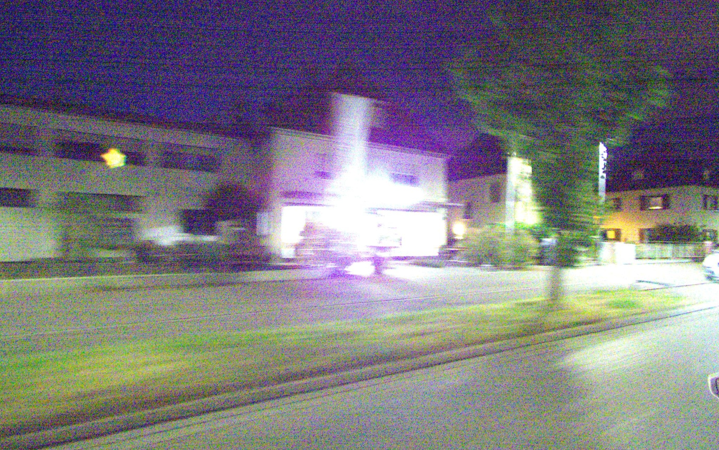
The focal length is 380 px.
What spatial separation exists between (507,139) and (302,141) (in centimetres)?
1124

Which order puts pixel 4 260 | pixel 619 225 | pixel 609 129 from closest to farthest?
pixel 609 129, pixel 4 260, pixel 619 225

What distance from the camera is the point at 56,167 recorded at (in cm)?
1586

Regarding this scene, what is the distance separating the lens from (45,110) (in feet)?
50.5

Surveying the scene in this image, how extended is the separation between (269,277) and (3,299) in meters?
5.46

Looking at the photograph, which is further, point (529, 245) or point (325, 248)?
point (529, 245)

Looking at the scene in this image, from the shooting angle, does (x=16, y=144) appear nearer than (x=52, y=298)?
No

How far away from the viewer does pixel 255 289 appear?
8.75m

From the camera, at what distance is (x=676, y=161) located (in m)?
35.6

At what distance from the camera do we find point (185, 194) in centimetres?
1822

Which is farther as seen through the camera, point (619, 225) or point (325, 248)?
point (619, 225)

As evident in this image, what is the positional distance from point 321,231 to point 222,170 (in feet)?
31.4

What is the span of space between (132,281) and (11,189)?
11.2 m

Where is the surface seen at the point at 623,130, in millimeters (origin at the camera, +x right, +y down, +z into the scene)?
(5369, -1847, 7586)

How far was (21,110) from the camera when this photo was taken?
15330 mm

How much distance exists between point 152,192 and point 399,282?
1330 centimetres

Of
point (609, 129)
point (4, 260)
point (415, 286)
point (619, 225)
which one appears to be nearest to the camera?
point (609, 129)

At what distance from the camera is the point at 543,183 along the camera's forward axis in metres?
7.44

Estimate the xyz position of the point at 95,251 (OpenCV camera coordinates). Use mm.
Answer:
(-6236, 601, 8922)

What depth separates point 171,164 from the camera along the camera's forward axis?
713 inches

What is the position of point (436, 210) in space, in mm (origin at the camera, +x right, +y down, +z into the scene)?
(4374, -794, 21296)

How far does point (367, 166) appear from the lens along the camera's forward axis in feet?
62.6

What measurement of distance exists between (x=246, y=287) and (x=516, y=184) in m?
13.3
